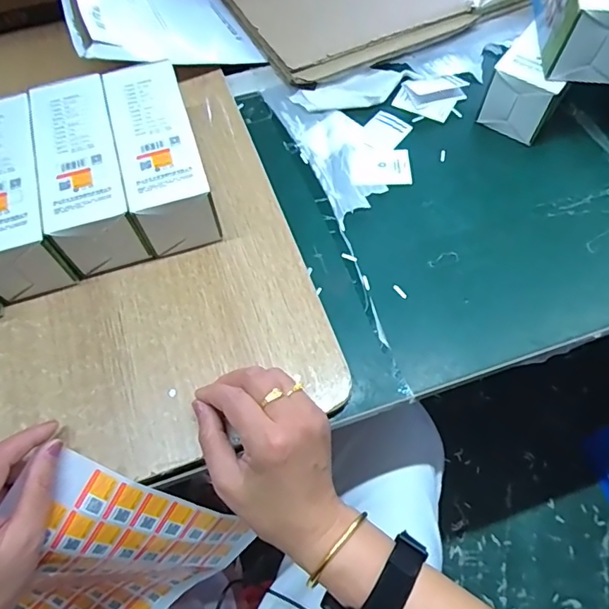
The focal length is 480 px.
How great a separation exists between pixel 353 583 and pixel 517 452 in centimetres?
90.7

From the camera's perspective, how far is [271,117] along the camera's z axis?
1.855 feet

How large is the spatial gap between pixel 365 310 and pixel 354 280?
0.033 m

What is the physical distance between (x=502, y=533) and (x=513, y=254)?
0.784 metres

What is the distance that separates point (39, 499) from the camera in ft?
1.104

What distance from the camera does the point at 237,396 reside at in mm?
344

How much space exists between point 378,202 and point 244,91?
0.223m

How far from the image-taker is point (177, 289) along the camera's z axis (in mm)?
439

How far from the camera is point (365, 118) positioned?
0.557 metres

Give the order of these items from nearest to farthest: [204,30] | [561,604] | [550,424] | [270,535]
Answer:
[270,535]
[204,30]
[561,604]
[550,424]

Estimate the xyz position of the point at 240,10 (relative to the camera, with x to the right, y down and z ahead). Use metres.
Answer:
(-0.085, -0.390, 0.641)

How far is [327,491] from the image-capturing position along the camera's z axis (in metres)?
0.347

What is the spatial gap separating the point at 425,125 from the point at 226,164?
23.3 centimetres

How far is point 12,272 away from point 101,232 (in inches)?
3.08

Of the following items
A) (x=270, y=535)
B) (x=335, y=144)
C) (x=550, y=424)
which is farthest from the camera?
(x=550, y=424)

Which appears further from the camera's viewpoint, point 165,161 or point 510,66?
point 510,66

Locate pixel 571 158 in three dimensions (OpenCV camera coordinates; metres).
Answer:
(0.292, -0.160, 0.529)

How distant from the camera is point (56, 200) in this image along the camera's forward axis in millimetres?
399

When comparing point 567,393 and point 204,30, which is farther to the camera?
point 567,393

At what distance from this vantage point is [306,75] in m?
0.567

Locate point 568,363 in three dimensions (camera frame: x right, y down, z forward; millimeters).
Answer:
(641, 143, 1172)

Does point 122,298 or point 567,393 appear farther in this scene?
point 567,393

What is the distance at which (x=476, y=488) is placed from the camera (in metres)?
1.061
